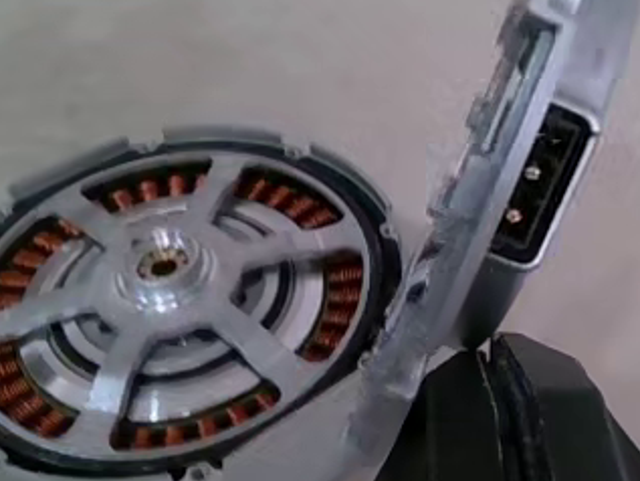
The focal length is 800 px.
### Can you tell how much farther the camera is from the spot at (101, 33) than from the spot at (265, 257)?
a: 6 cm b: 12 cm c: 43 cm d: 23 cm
b

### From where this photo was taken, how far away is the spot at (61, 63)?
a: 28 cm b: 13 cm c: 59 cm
a

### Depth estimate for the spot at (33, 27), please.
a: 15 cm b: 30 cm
b

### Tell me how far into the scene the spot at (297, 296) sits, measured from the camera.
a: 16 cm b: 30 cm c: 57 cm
a

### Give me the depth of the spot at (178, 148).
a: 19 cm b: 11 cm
a

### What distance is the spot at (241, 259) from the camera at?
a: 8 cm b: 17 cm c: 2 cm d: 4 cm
b

